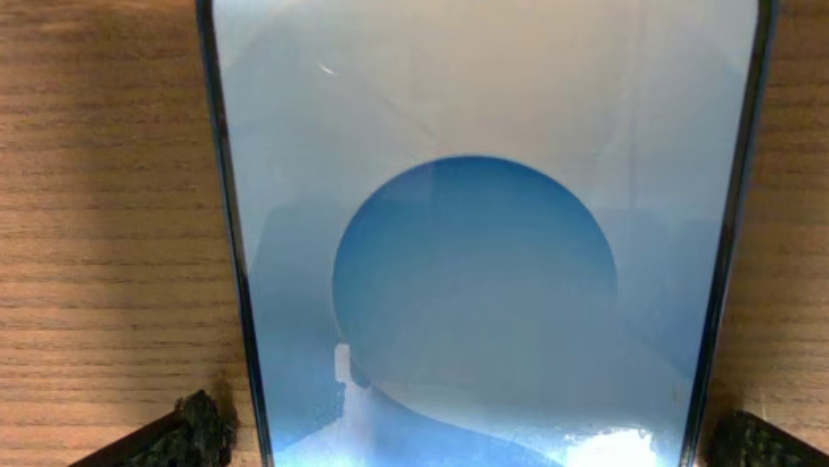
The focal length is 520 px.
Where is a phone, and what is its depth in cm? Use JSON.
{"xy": [485, 123], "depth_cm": 7.8}
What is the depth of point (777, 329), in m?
0.089
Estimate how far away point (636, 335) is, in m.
0.088
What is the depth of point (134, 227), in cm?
8.8
